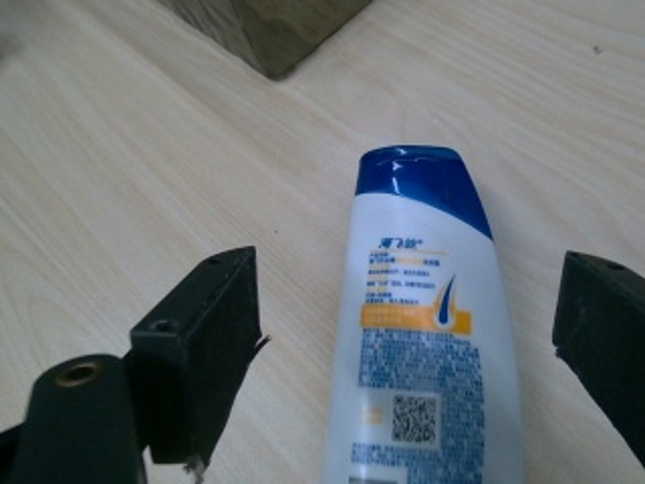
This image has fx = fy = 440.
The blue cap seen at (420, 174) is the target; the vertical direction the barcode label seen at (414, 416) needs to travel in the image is up.
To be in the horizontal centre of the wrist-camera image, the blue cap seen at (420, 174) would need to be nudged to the left.
